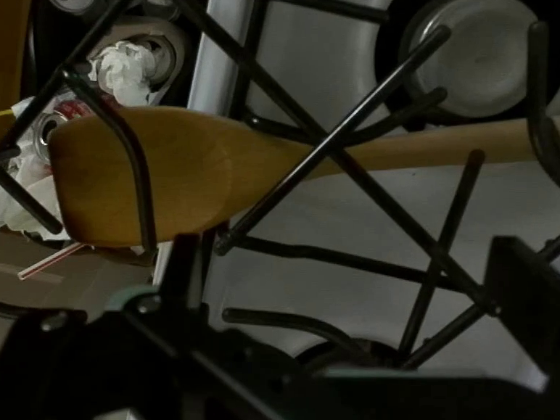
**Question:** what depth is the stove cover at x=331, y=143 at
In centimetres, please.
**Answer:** 22.6 centimeters.

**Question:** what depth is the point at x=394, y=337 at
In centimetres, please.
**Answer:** 33.4 centimeters.

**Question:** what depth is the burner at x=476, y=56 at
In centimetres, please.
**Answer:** 26.9 centimeters.

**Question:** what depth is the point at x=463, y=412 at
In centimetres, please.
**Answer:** 9.1 centimeters.

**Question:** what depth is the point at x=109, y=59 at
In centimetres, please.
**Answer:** 50.3 centimeters.

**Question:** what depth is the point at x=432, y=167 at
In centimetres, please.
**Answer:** 29.5 centimeters.

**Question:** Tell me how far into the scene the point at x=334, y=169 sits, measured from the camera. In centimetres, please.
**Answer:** 26.9 centimeters.

